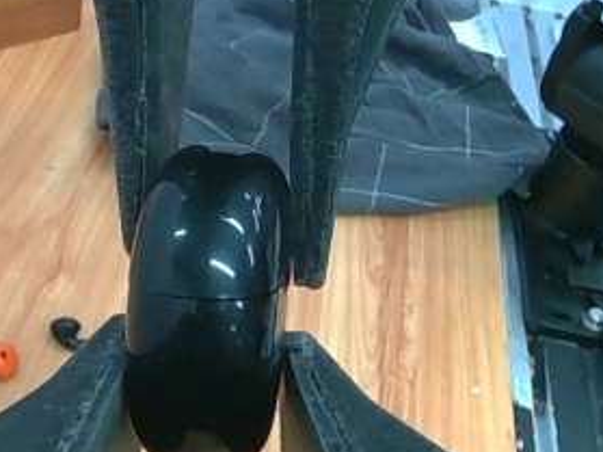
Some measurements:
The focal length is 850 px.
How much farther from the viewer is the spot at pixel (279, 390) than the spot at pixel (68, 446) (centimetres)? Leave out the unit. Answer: 3.7
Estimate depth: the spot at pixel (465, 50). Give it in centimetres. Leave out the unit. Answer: 59.5
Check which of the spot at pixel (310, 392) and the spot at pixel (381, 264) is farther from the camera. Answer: spot at pixel (381, 264)
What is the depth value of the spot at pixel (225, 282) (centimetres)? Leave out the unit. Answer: 11.1
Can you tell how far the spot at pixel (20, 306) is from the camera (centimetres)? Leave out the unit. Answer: 42.4
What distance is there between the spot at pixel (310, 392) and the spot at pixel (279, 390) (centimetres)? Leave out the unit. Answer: 1.6
